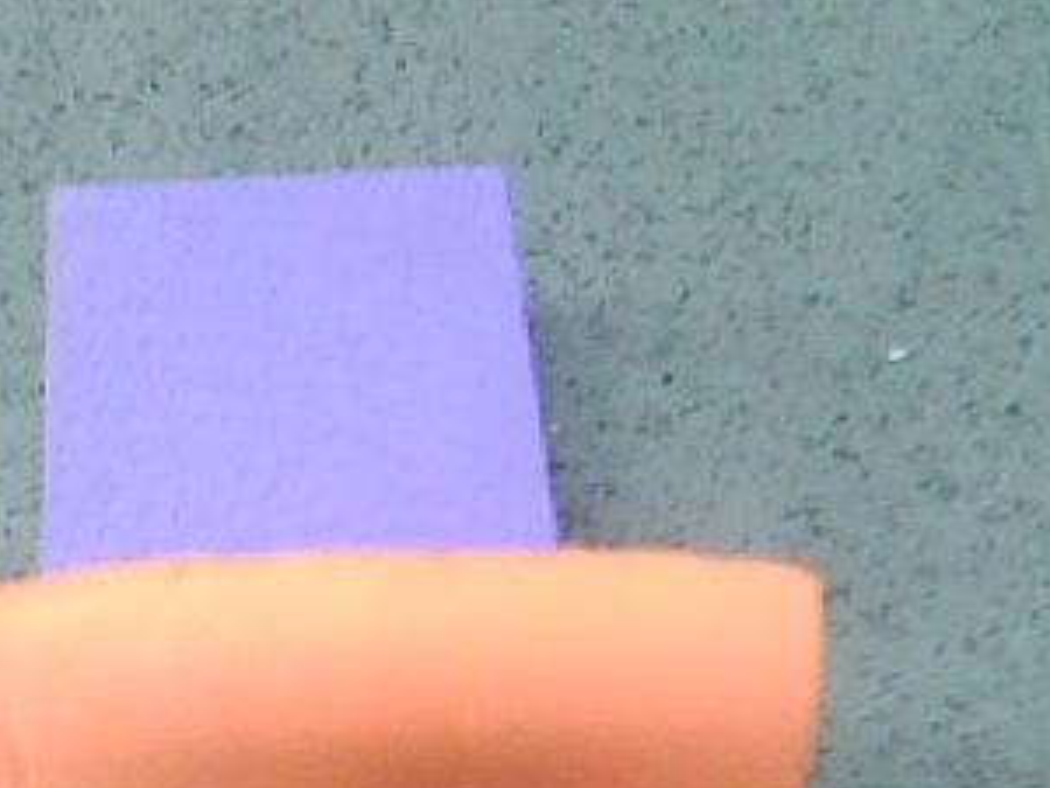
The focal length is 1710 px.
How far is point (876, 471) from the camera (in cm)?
27.4
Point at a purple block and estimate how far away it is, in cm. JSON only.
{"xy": [292, 362], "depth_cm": 21.2}
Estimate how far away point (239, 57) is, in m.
0.319
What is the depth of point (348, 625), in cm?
10.7
